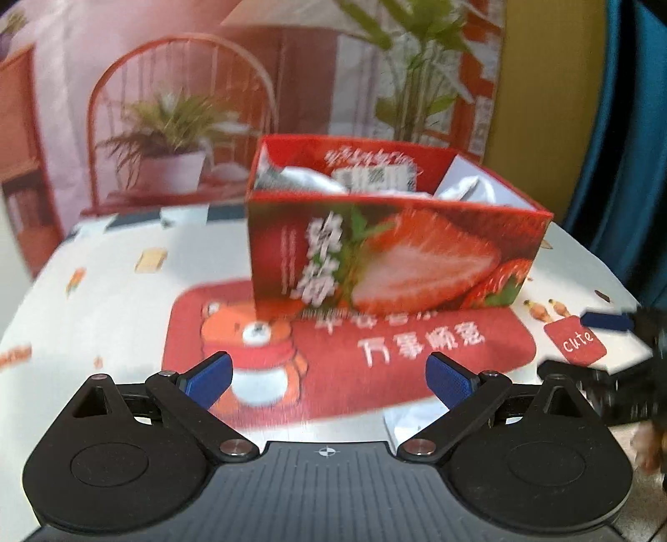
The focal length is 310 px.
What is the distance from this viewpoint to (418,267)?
27.8 cm

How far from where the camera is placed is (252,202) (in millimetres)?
220

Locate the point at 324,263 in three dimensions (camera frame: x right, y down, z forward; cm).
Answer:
(-0.2, -1.4, 26.2)

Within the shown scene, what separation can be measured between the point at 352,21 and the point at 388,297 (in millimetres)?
533

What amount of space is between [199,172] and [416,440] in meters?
0.64

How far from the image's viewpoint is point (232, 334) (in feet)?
0.92

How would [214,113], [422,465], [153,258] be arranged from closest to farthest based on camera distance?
[422,465] < [153,258] < [214,113]

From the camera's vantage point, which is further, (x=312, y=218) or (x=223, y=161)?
(x=223, y=161)

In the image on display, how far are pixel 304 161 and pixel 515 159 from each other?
572 millimetres

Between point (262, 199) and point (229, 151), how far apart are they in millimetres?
425

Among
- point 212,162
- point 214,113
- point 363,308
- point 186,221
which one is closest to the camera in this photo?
point 363,308

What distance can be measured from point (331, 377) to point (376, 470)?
20.2cm

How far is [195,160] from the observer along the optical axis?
21.90 inches

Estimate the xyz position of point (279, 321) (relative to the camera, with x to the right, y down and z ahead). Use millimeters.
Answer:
(-46, 40, 297)

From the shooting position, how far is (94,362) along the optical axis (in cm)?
22.7

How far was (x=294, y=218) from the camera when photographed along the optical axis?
233 mm

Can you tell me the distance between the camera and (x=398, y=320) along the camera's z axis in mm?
310

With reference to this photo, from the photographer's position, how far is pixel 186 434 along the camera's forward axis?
6.4cm

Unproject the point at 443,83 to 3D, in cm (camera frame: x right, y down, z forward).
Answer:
(25.3, -42.7, 54.3)

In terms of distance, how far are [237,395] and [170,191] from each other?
0.52 m

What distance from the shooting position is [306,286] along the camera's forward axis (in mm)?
275

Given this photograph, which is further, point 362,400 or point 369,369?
point 369,369

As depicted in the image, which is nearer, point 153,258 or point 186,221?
point 153,258
